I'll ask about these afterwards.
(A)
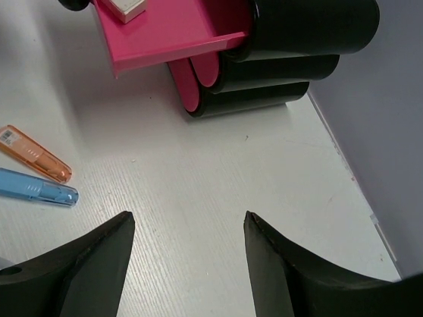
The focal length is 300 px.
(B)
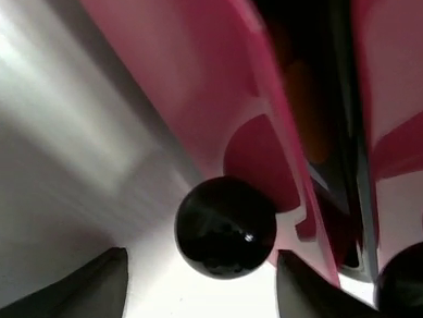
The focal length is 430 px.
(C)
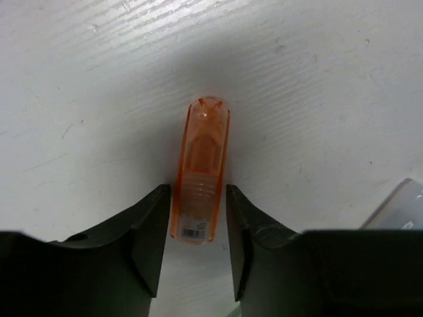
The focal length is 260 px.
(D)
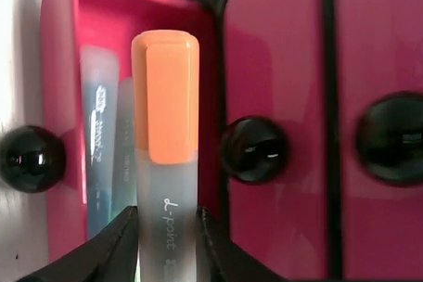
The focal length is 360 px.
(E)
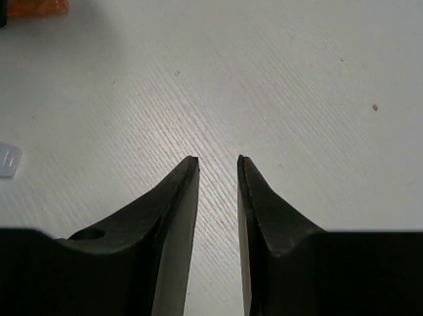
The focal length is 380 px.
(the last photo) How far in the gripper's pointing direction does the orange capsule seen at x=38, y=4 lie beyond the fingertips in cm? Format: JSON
{"estimate_cm": 18.8}
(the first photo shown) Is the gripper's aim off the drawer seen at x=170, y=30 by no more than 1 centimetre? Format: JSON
{"estimate": false}
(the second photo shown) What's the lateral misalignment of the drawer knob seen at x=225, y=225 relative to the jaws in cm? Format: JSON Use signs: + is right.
{"right_cm": 0.8}
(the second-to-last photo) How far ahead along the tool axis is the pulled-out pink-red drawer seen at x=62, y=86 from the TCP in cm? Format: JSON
{"estimate_cm": 5.4}
